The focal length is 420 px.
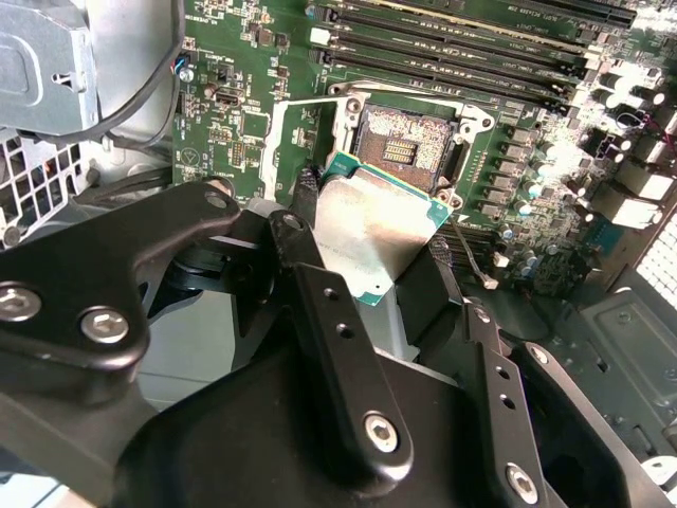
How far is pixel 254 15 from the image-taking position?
226mm

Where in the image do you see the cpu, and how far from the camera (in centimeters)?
(383,235), 14.7 centimeters

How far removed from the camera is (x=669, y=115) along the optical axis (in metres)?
0.241

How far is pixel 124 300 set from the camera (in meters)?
0.069

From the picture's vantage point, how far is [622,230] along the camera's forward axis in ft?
0.918

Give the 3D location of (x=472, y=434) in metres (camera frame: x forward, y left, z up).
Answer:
(0.078, -0.025, -0.034)

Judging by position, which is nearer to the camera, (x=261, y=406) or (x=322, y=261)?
(x=261, y=406)

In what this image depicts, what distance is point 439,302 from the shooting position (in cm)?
12.8

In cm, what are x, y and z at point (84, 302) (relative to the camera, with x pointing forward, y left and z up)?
(6.6, 4.0, -0.8)

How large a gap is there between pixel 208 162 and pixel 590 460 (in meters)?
0.252

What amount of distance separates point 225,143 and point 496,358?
22.0 centimetres

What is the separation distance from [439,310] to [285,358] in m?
0.063

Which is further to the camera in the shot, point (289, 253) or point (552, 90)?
point (552, 90)

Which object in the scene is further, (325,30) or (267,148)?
(267,148)

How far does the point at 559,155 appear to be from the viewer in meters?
0.266

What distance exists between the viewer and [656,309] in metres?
0.247

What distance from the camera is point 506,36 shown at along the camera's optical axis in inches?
8.98

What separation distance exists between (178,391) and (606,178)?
0.347m
